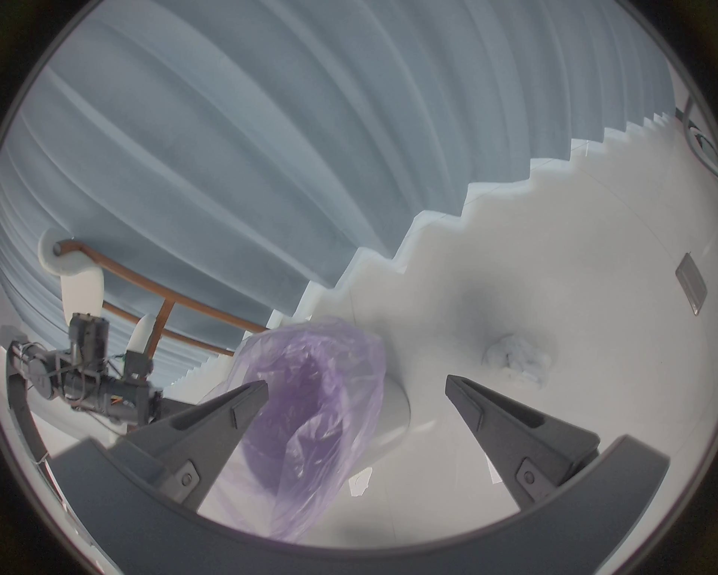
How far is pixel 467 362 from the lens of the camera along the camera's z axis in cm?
32.1

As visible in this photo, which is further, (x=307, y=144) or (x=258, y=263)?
(x=258, y=263)

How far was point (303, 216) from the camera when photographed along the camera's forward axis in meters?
0.442

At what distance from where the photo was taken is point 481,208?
0.449 meters

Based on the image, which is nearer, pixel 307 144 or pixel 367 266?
pixel 307 144

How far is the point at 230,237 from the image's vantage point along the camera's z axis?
44.2 centimetres

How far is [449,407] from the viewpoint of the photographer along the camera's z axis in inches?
11.86

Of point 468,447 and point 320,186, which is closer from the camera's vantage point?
point 468,447

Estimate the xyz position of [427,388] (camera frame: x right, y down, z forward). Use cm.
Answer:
(13.4, 19.5, 33.9)

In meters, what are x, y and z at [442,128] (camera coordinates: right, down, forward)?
(0.166, -0.312, 0.295)

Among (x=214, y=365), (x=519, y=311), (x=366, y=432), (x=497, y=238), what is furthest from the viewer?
(x=214, y=365)

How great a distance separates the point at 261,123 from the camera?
270 mm

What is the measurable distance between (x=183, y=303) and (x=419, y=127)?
2.241 feet

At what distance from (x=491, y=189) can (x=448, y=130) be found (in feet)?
0.802

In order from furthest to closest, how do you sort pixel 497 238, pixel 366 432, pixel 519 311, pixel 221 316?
pixel 221 316 > pixel 497 238 > pixel 519 311 > pixel 366 432

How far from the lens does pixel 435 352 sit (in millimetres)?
364

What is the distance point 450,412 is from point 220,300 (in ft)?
2.342

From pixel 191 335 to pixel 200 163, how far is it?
67.4 cm

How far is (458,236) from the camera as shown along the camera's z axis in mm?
456

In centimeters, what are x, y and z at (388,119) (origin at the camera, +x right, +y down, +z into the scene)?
(6.0, -33.1, 30.6)

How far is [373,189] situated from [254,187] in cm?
25.3

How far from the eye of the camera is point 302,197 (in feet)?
1.386

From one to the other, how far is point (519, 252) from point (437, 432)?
405mm
